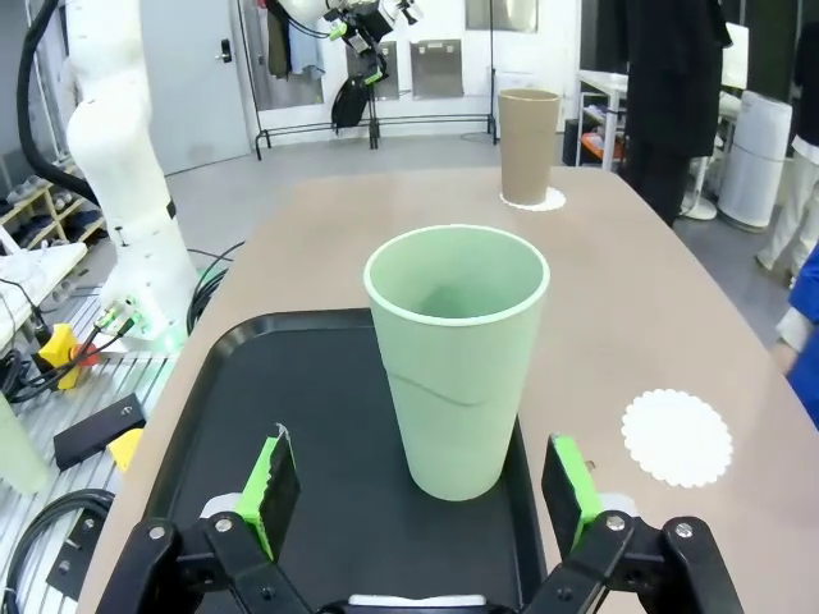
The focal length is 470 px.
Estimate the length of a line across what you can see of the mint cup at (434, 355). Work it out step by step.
Actual size ≈ 7.3 cm
Opposite edges: (379, 342), (525, 377)
Size in the image = √((525 − 379)² + (377 − 342)²) = 150 px
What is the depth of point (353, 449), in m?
0.328
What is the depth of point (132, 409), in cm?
53.6
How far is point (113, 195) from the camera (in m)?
0.529
